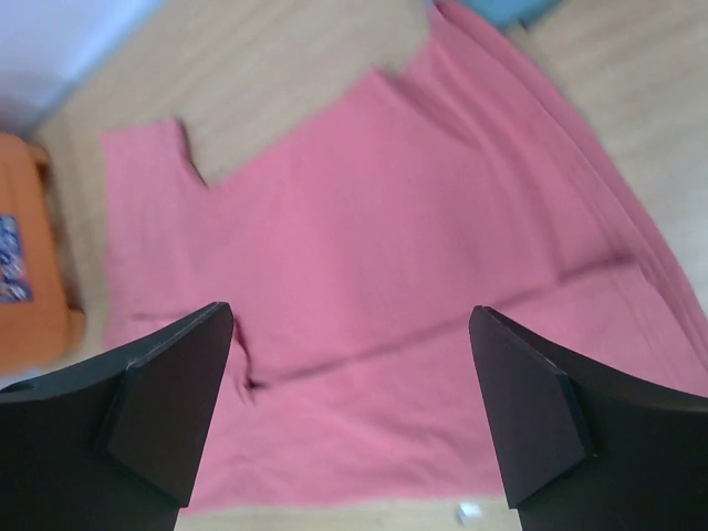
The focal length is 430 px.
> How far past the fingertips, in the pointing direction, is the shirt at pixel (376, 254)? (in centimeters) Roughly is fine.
Roughly 17 cm.
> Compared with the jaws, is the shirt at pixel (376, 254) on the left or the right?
Right.
